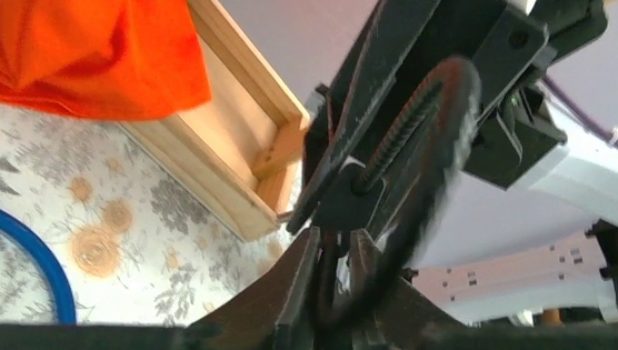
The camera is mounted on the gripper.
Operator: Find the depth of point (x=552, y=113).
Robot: Approximately 32.9 cm
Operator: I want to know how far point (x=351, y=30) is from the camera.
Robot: Approximately 70.6 cm
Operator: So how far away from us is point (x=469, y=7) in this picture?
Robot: Approximately 19.8 cm
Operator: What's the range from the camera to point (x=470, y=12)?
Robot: Approximately 19.8 cm
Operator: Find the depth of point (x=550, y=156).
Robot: Approximately 32.0 cm
